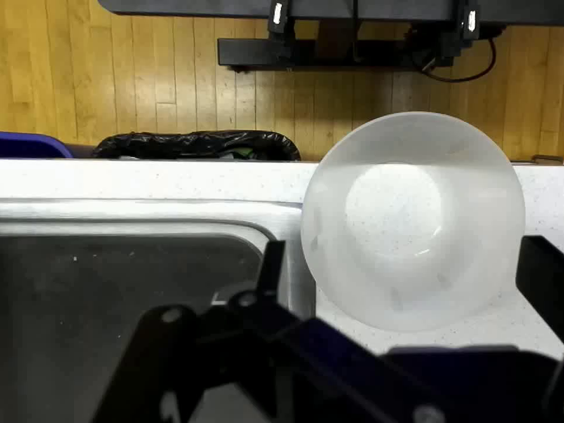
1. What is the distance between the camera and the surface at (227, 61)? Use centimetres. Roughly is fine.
122 cm
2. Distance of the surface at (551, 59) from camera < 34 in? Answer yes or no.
no
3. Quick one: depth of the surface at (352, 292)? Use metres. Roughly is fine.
0.42 m
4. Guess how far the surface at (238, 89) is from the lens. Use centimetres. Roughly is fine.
131 cm
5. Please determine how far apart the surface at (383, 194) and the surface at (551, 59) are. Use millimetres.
1156 mm
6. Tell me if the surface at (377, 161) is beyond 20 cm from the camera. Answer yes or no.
yes
